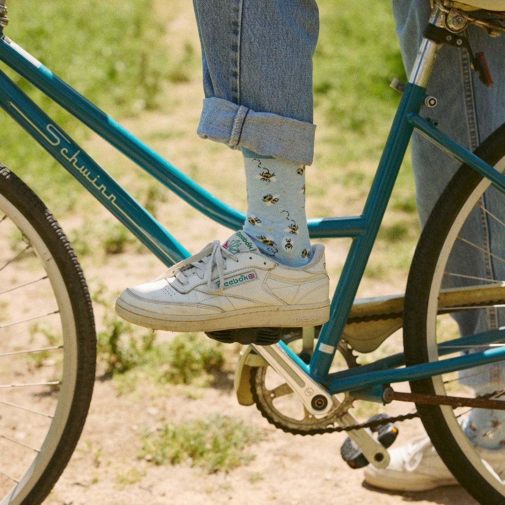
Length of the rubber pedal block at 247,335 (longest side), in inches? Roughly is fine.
About 4 inches.
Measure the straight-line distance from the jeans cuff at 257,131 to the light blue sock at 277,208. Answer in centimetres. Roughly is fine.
About 11 centimetres.
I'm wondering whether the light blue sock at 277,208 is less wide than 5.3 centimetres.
No.
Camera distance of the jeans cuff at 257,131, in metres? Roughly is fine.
About 1.12 metres.
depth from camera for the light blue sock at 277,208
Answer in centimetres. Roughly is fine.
About 117 centimetres.
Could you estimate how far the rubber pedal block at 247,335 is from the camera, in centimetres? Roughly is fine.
About 122 centimetres.
